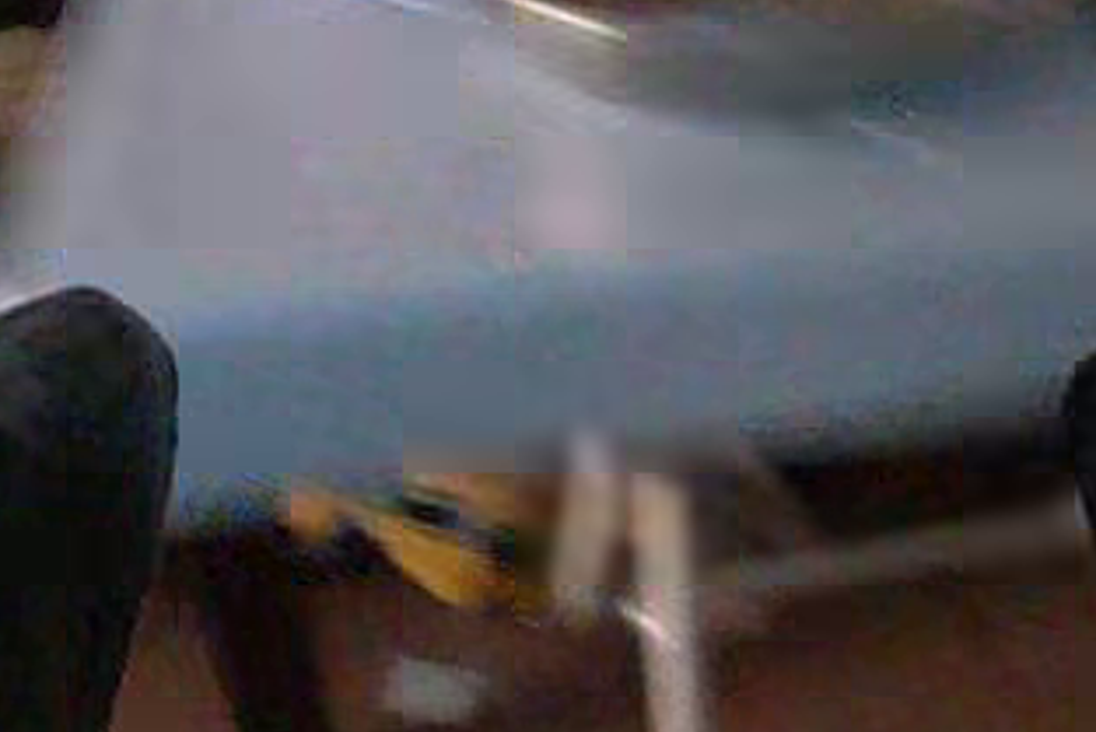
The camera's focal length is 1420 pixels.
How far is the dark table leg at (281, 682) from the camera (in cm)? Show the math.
Physical size ≈ 5.8 cm
Endpoints: (226, 694), (315, 675)
Apparent size = √((315 − 226)² + (694 − 675)²) = 91 px
Distance = focal length × physical size ÷ apparent size = 1420 × 5.8 ÷ 91 = 90.5 cm
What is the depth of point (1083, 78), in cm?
31.9
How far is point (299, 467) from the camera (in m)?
0.280
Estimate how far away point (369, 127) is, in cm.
31.9
